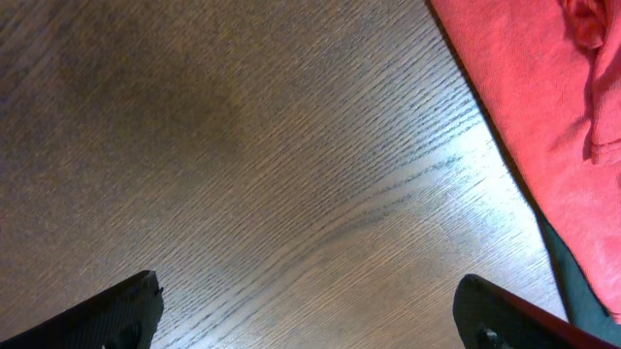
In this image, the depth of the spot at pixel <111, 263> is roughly 178 millimeters.
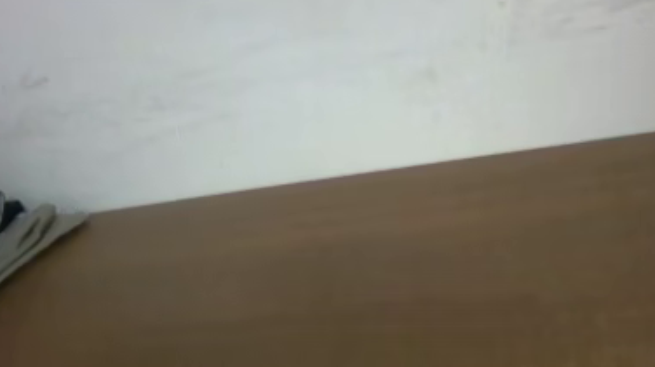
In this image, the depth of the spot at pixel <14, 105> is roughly 739 millimeters.
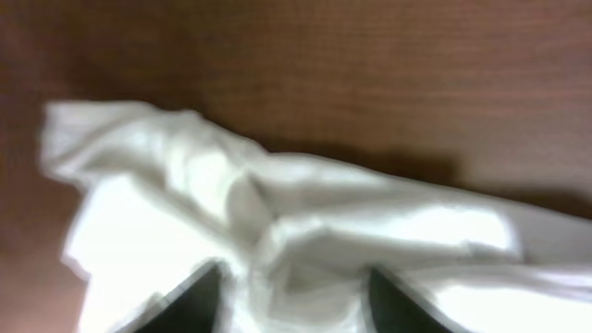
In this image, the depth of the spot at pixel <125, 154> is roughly 181 millimeters.
